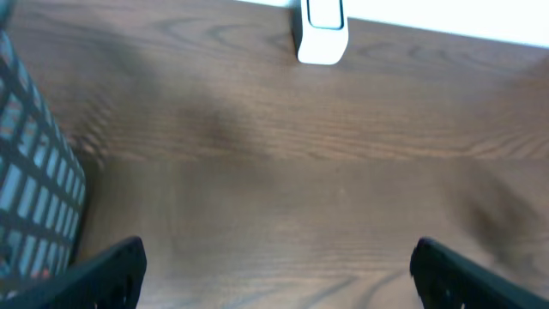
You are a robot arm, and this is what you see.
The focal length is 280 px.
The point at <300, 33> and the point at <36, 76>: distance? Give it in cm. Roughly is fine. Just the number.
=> 41
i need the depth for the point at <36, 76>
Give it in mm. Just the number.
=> 387
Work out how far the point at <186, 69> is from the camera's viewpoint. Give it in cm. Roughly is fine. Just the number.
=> 45
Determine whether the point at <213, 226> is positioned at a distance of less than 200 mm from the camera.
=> no
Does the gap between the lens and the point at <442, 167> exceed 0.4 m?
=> yes
